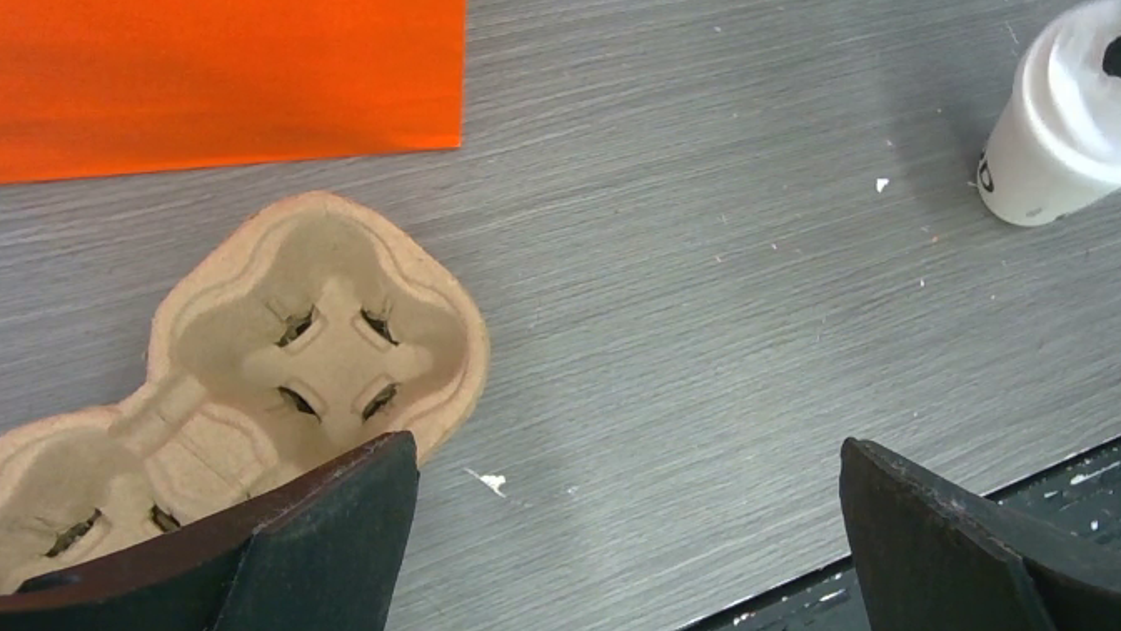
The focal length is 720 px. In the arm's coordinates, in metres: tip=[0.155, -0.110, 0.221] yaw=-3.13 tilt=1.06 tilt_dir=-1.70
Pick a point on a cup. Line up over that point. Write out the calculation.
Cup: at (1098, 134)
Going straight down, the gripper lands at: (524, 473)
Offset right in the image ≈ 0.248 m
Offset up in the image ≈ 0.154 m
Image right, in the arm's axes = (cos(yaw), sin(yaw)) = (cos(-3.13), sin(-3.13)) = (-1.000, -0.012)
Image up, in the arm's axes = (-sin(yaw), cos(yaw)) = (0.012, -1.000)
Move = offset right × image right + offset up × image up = 0.248 × (-1.000, -0.012) + 0.154 × (0.012, -1.000) = (-0.246, -0.157) m
Target = tip + move = (0.155, -0.110) + (-0.246, -0.157) = (-0.091, -0.267) m
Distance to move = √((-0.246)² + (-0.157)²) = 0.292 m
Lined up already (within 0.02 m)? 0.292 ≥ 0.02, so no
